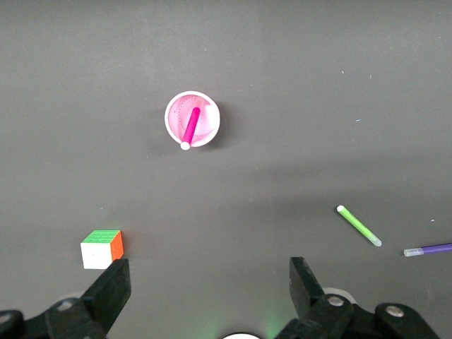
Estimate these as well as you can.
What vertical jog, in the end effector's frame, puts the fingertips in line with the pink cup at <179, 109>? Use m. 0.149 meters up.
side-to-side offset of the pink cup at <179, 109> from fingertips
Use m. 0.080 meters to the left.
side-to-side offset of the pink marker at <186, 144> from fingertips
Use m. 0.058 meters to the left.
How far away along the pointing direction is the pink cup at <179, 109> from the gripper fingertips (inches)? 13.9 inches.
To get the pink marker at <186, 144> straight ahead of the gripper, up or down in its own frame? Up.
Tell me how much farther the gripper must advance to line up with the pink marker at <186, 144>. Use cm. 28.6 centimeters.
